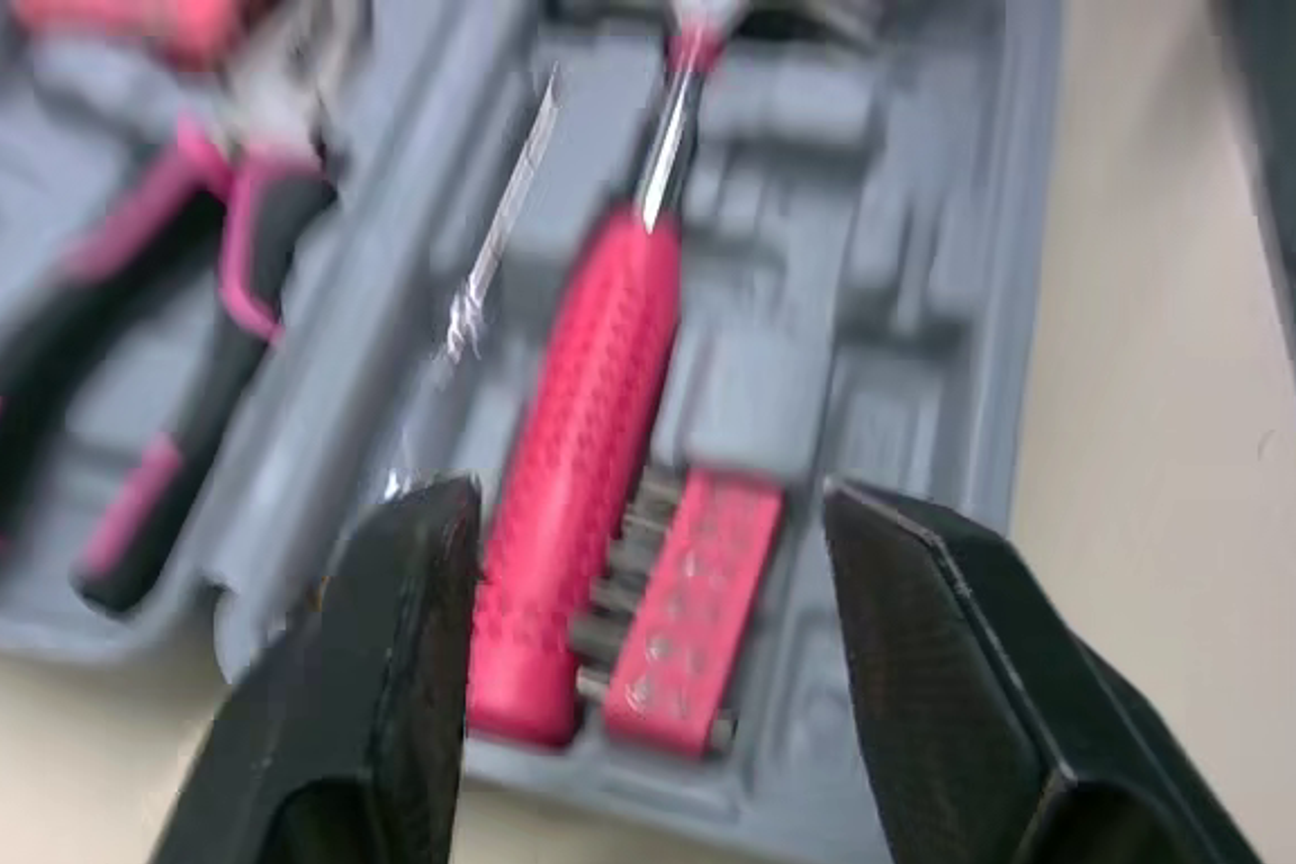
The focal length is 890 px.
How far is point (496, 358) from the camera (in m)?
0.18
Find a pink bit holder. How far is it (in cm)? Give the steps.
Pixel: (685, 606)
Edges: (643, 594), (745, 625)
Span in the image = √((745 - 643)² + (625 - 594)²) = 107 px
Actual span ≈ 1.7 cm
Depth = focal length · actual span / span in the image = 890 · 1.7 / 107 = 14.1 cm
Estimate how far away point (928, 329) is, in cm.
16.8
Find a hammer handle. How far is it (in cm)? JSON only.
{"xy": [563, 473], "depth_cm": 16.1}
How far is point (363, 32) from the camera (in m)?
0.21
